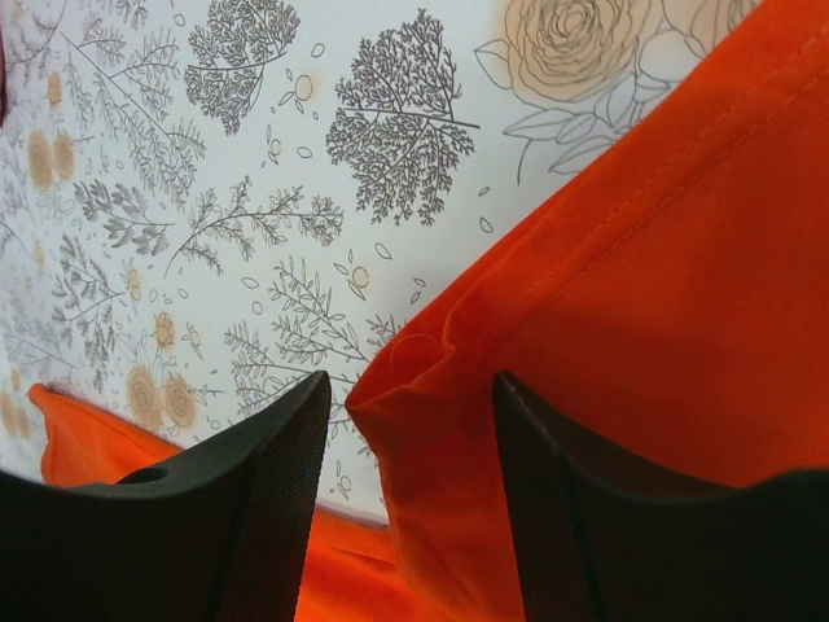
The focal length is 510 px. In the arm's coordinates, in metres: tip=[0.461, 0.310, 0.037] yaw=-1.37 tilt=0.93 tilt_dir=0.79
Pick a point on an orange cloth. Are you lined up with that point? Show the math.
Orange cloth: pixel (657, 298)
Going straight down, the gripper lands at: (410, 382)
Gap right in the picture ≈ 0.063 m
Gap up in the picture ≈ 0.027 m
Picture right, in the arm's axes = (cos(yaw), sin(yaw)) = (cos(-1.37), sin(-1.37)) = (0.199, -0.980)
Picture up, in the arm's axes = (-sin(yaw), cos(yaw)) = (0.980, 0.199)
Move = gap right × picture right + gap up × picture up = 0.063 × (0.199, -0.980) + 0.027 × (0.980, 0.199) = (0.039, -0.056) m
New position = tip + move = (0.461, 0.310) + (0.039, -0.056) = (0.500, 0.254) m
Distance to move = √(0.039² + (-0.056)²) = 0.068 m
Lined up (within 0.02 m)? 0.068 ≥ 0.02, so no
